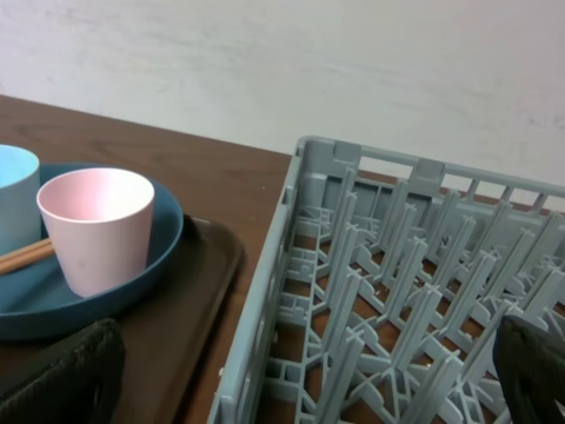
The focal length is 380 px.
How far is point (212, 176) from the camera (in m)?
0.517
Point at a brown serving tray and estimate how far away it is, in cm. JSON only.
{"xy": [166, 323], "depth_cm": 29.3}
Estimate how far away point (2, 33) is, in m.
0.590
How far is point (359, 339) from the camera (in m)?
0.204
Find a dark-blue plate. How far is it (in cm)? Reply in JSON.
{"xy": [40, 316], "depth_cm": 23.2}
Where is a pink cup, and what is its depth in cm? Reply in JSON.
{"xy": [95, 200], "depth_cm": 30.6}
